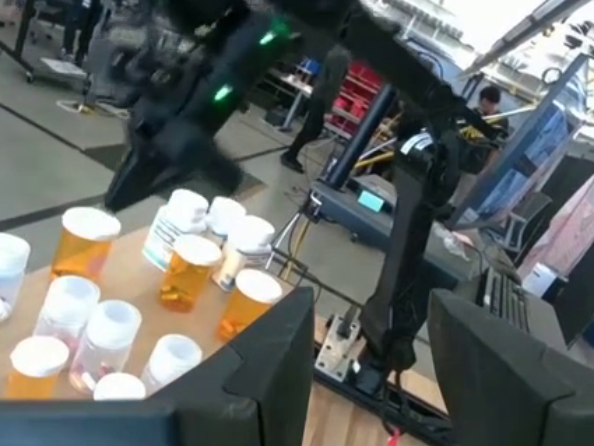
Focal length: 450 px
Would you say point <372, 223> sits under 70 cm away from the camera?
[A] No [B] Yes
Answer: [A] No
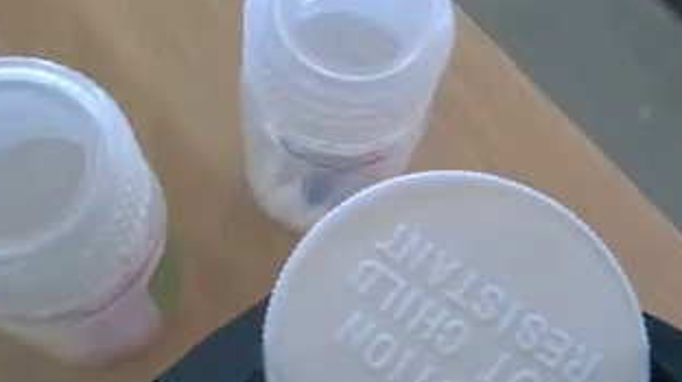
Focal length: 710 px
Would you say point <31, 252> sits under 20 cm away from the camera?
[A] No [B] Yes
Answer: [B] Yes
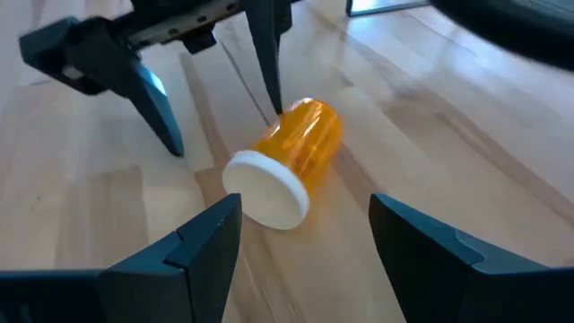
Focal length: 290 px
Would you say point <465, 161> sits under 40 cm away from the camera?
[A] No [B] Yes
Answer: [B] Yes
